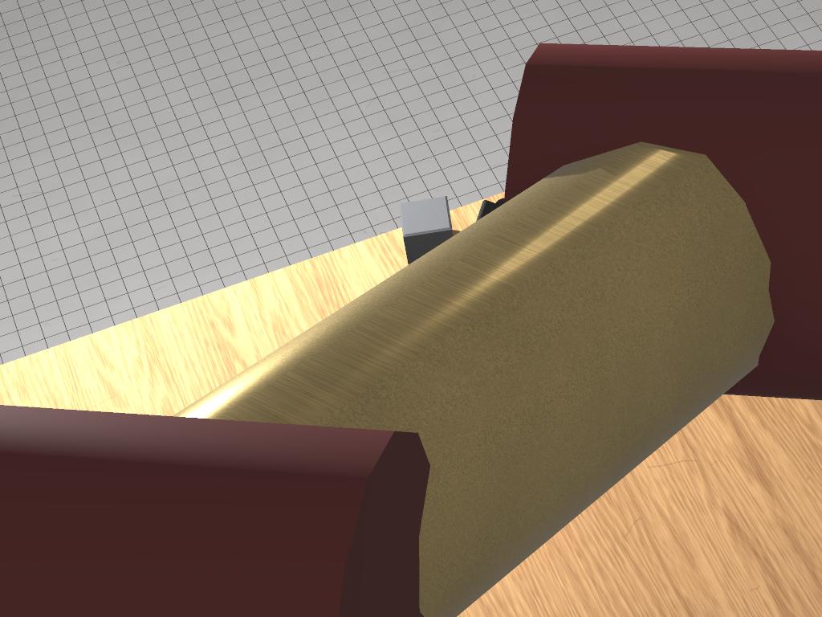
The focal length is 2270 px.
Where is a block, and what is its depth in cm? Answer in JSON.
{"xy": [425, 226], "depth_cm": 117.0}
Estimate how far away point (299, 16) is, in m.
2.38
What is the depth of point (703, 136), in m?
0.64
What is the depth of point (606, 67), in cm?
66.4
